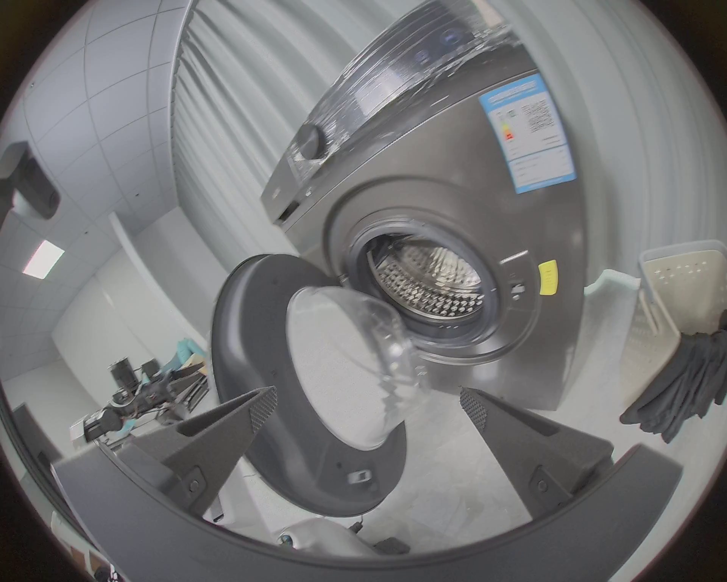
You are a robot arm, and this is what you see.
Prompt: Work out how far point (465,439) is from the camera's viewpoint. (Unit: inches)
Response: 18

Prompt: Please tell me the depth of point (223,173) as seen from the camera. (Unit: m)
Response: 1.37

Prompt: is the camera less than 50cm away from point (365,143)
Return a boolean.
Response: True

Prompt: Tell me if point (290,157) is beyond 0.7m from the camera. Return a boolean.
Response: False

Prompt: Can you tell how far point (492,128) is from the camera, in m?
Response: 0.14

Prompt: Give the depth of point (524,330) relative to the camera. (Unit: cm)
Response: 27

